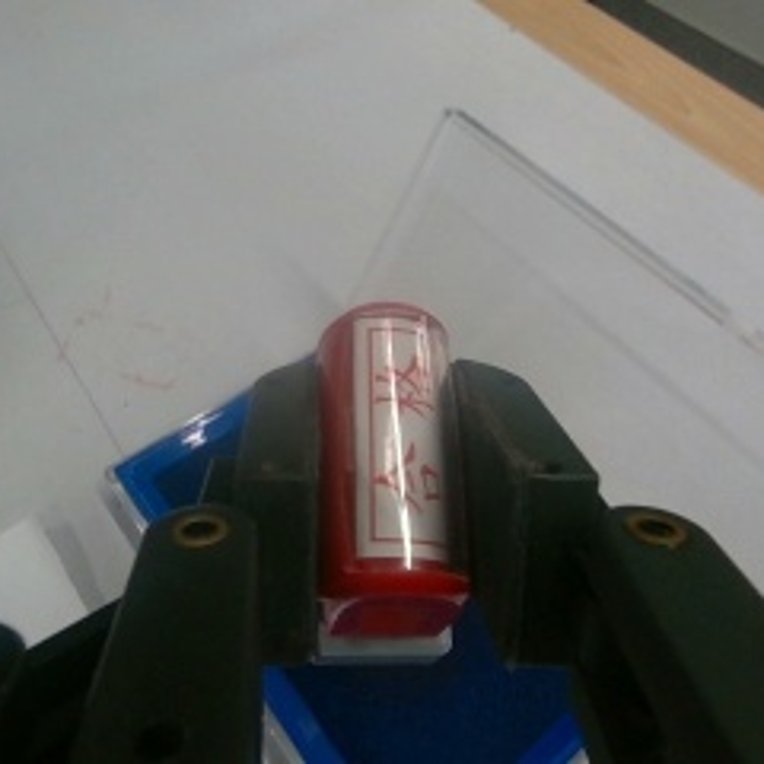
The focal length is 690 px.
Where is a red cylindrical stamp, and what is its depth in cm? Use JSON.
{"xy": [393, 580], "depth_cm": 8.3}
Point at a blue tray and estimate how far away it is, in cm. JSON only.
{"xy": [456, 708], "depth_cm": 16.8}
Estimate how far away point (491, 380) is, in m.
0.097
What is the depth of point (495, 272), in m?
0.202
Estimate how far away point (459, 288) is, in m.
0.216
